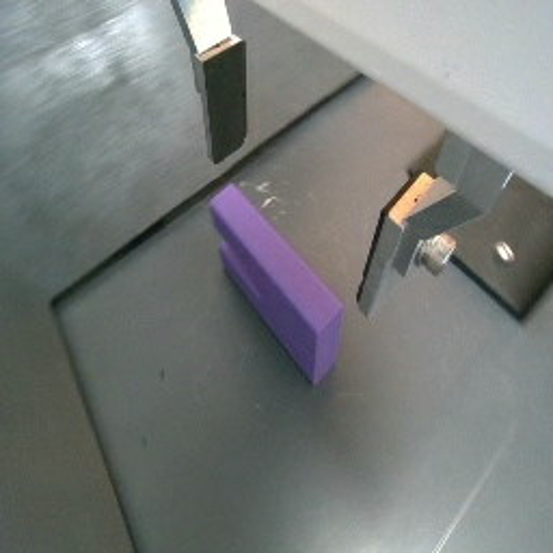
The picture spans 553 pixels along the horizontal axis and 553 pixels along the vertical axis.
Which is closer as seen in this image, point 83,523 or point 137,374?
point 83,523

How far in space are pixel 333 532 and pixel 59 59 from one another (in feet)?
0.990

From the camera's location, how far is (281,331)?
0.710ft

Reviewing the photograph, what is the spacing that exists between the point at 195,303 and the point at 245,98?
125 millimetres

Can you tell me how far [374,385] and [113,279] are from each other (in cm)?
20.2

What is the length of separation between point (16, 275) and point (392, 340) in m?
0.267

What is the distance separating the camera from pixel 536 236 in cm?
24.7

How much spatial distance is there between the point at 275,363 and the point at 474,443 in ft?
0.400

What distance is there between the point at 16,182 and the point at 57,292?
6.5cm

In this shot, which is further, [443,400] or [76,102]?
[76,102]

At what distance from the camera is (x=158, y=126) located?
0.905 feet

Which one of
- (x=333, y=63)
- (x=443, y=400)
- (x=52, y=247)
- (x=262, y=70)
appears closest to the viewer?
(x=443, y=400)

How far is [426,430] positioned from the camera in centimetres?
19.9

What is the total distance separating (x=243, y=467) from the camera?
0.197 m

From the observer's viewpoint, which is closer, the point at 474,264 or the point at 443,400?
the point at 443,400

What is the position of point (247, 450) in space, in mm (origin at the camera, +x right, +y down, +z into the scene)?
(-14, 77, 201)

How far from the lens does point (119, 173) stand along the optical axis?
0.266 metres

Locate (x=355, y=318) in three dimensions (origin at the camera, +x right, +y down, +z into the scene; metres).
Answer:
(0.059, 0.021, 0.235)

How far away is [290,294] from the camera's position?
0.606ft

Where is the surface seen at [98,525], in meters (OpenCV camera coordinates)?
(-0.088, 0.095, 0.171)

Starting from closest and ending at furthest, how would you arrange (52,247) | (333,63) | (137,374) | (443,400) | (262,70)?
(443,400) < (137,374) < (52,247) < (262,70) < (333,63)

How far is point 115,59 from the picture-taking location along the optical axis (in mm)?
263

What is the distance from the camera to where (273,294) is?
0.199m
